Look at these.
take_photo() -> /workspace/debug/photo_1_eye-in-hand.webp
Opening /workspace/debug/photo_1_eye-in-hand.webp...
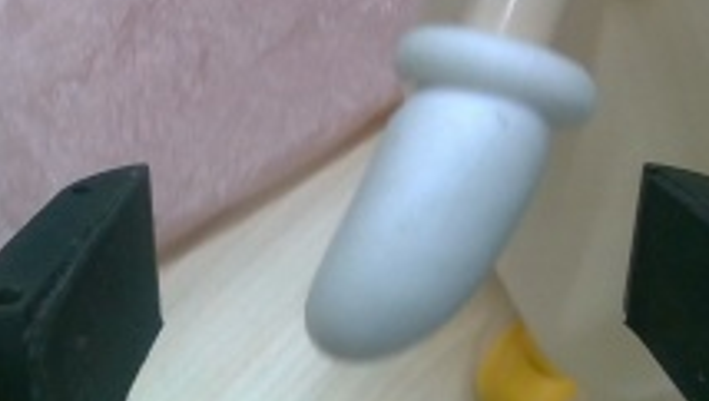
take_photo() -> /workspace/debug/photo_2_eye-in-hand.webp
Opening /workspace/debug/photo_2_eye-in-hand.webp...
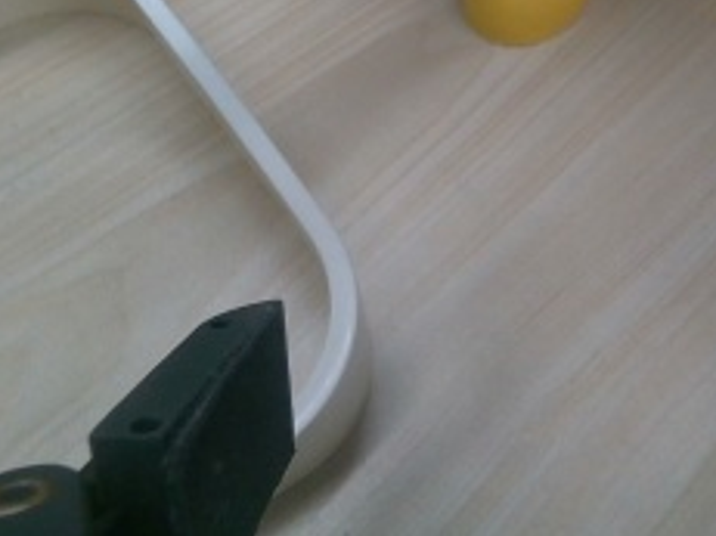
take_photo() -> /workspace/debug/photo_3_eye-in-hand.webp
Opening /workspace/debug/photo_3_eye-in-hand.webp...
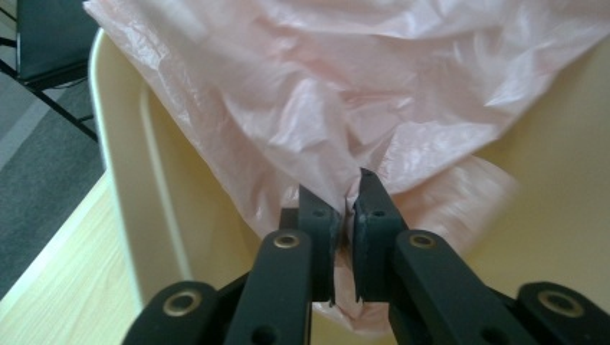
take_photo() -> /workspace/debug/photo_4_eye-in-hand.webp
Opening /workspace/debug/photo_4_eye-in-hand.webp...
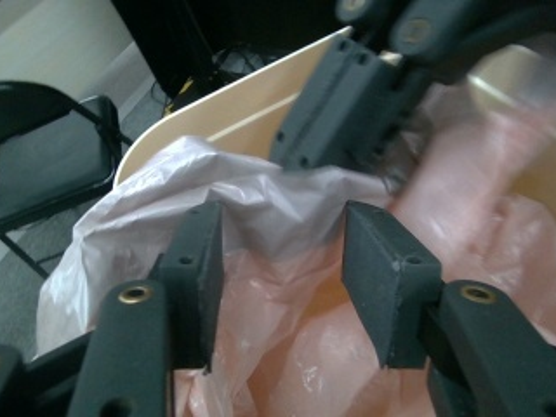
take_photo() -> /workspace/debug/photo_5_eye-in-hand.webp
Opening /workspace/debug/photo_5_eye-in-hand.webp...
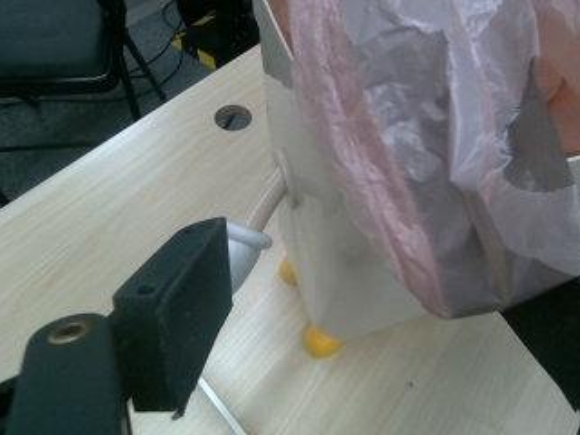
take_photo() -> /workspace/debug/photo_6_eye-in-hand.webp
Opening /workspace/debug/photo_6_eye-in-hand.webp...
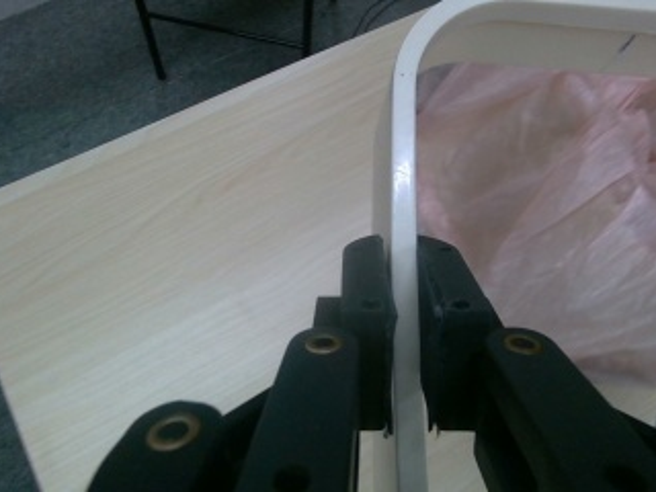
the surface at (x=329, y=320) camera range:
0.086 m.
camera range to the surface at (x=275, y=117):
0.523 m.
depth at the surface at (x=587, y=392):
0.058 m.
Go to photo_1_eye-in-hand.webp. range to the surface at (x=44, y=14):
0.340 m.
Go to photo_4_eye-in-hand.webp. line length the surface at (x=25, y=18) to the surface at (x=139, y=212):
1.640 m.
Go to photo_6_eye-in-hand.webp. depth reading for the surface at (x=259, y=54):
1.357 m.
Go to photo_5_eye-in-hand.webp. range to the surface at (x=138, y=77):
1.473 m.
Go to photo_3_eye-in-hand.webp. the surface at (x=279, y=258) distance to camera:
0.067 m.
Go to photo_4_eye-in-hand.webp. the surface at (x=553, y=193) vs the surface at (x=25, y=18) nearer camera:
The surface at (x=553, y=193).
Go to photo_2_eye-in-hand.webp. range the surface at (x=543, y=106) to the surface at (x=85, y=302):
0.145 m.
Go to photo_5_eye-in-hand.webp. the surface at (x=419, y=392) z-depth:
0.362 m.
